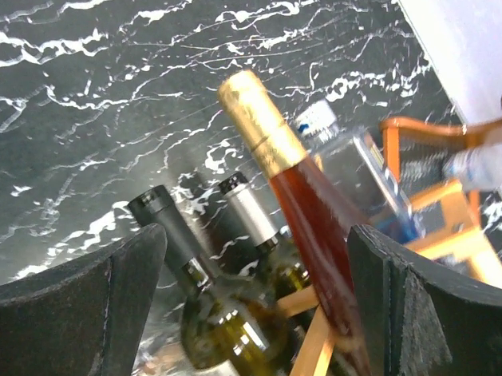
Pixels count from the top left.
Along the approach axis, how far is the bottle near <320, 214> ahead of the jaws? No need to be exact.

about 3 centimetres

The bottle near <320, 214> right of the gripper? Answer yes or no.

yes

